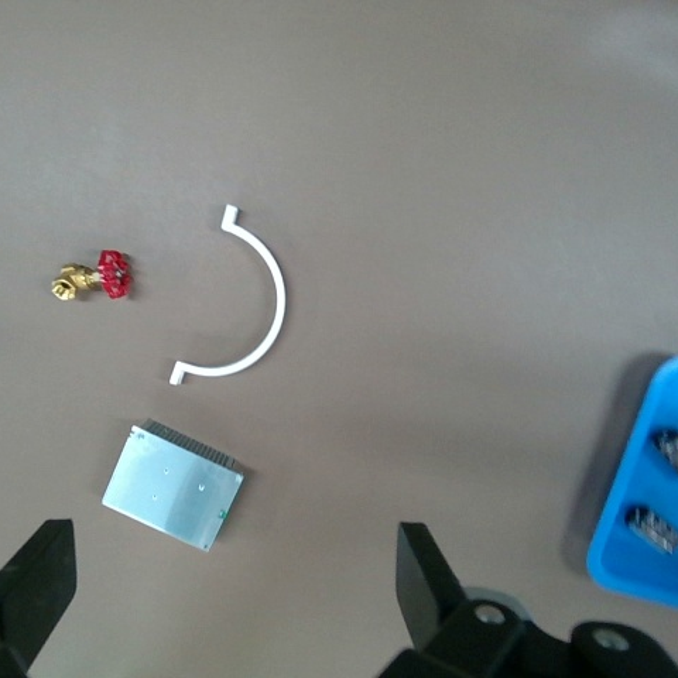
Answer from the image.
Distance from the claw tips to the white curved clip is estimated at 44 cm.
